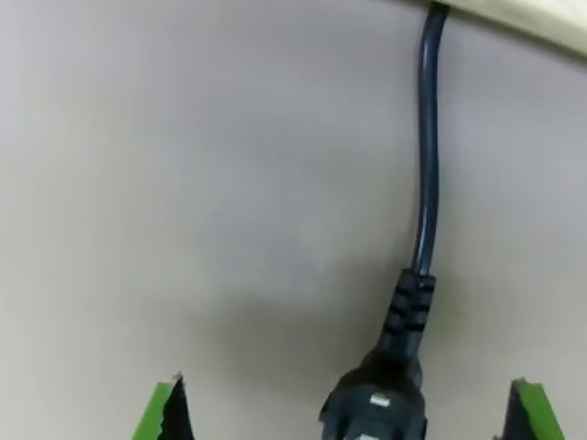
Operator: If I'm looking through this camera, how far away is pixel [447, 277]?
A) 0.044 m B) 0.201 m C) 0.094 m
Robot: B) 0.201 m
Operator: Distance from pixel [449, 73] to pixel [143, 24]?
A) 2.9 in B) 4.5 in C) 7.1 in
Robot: B) 4.5 in
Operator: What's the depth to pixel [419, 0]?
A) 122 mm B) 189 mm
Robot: B) 189 mm
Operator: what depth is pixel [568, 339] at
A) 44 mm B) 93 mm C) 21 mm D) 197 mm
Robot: D) 197 mm
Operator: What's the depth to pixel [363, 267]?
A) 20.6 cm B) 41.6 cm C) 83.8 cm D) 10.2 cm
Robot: A) 20.6 cm
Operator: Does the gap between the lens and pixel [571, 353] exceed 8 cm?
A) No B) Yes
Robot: B) Yes
